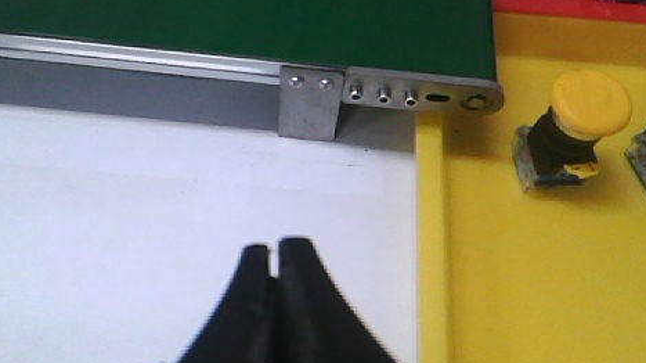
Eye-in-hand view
1. What is the separation between the fingertips and the yellow tray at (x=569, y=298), in centimetres?
About 28.7 cm straight-line.
2. What's the horizontal offset of the yellow button at (x=589, y=103) from the tool tip in this view, in centimetres?
From here, 14.7 cm to the right.
3. Please tell me the depth of the yellow button at (x=589, y=103) as seen from the camera. [centimetres]
32.5 cm, roughly.
